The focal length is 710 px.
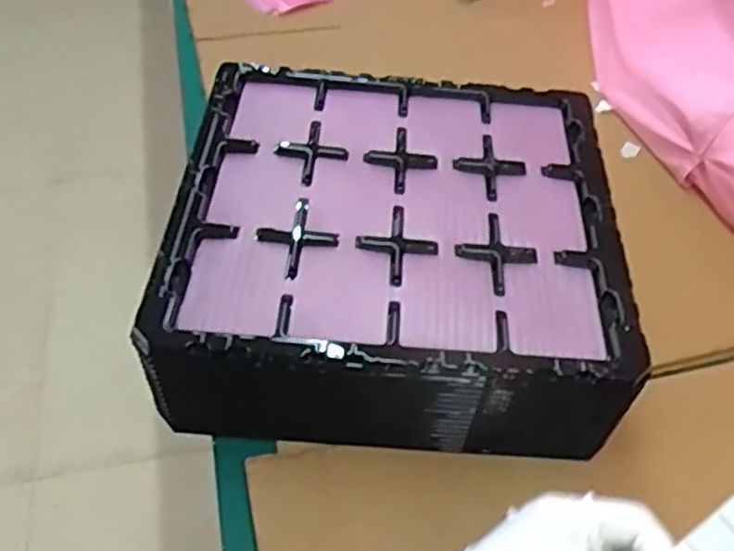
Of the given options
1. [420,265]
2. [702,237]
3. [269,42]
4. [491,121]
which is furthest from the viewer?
[269,42]

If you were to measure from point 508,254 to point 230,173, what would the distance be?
261 mm

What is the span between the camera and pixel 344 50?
988 millimetres

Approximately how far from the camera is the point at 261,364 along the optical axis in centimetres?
51.9

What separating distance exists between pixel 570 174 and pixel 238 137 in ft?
1.023

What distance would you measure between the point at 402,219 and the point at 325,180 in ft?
0.280

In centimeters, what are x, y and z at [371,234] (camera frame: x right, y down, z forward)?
(0.4, -3.5, 60.2)

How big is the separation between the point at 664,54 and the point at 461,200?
349 mm

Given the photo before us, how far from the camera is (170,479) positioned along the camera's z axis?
53.22 inches

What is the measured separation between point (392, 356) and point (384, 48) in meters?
0.603

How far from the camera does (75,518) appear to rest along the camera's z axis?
4.276 feet

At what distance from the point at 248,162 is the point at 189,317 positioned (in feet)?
0.599

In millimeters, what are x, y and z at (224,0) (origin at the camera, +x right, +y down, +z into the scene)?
(-206, -398, 1025)

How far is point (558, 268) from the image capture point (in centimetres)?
59.0

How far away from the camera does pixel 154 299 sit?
0.541 meters

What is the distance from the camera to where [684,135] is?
79.2cm

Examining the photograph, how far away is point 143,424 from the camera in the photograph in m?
1.545

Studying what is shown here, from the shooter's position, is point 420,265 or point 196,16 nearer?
point 420,265

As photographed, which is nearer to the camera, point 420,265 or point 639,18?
point 420,265

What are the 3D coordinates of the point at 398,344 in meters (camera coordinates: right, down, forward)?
(0.023, 0.051, 0.529)

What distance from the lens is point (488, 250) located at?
59.0 cm

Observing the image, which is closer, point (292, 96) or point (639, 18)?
point (292, 96)

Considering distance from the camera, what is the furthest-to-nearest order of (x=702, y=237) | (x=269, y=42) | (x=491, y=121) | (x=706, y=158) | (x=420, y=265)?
(x=269, y=42) > (x=702, y=237) > (x=706, y=158) > (x=491, y=121) > (x=420, y=265)
